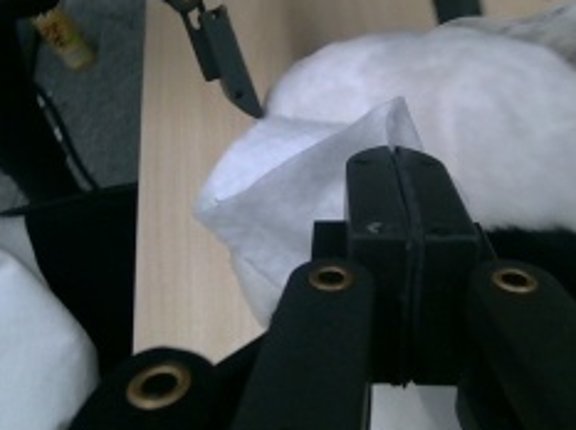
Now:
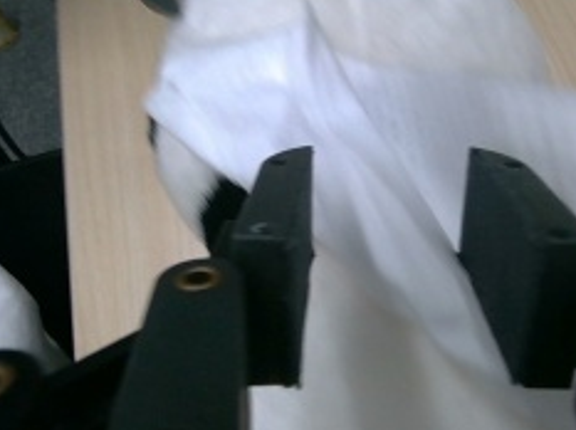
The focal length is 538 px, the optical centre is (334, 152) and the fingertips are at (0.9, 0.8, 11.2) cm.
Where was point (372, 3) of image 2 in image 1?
[466, 133]
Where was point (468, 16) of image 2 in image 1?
[562, 145]
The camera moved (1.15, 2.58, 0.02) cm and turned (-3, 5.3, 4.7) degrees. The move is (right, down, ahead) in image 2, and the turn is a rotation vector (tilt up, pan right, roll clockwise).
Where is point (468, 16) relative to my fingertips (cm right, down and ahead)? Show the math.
In image 1: (562, 145)
Lens distortion: small
Without the rotation = (562, 145) rotated by (3, -5.3, -4.7) degrees = (504, 101)
Shift in y = 101 − 16 = 85 px
Pixels from centre = 101 − 152 = -51 px
Depth = (focal length × move down − pixels from centre × move ahead) ÷ shift = (538 × 2.58 − (-51) × 0.02) ÷ 85 = (1388.04 − (-1.02)) ÷ 85 = 1389.06 ÷ 85 = 16.3 cm
Right of the camera = (x − centre x) × depth ÷ focal length = (468 − 334) × 16.3 ÷ 538 = 4.1 cm
Down from the camera = (y − centre y) × depth ÷ focal length = (16 − 152) × 16.3 ÷ 538 = -4.1 cm
From the fingertips = (right, down, depth) − fingertips = (4.1, -4.1, 16.3) − (0.9, 0.8, 11.2) = (3.2, -4.9, 5.1) cm
Between the fingers? no
